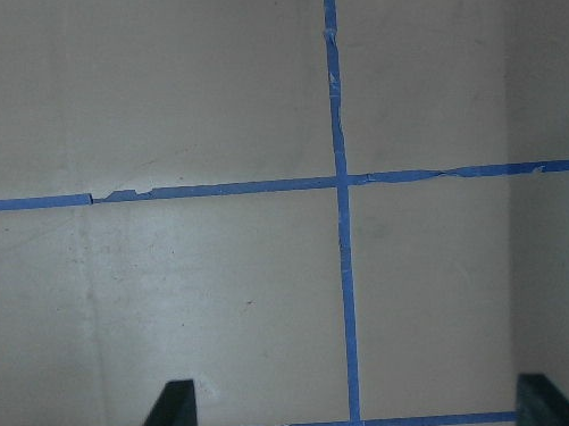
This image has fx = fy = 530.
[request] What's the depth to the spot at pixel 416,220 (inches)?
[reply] Its depth is about 19.0 in.
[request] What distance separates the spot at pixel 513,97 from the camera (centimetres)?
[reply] Around 45.9 cm.
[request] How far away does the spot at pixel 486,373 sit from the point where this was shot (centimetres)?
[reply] Somewhere near 50.2 cm.
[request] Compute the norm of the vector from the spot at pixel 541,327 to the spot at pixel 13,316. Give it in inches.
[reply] 19.9 in or so.
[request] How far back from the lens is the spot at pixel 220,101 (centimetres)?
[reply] Maybe 47.7 cm.
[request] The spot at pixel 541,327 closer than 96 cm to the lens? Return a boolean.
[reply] True
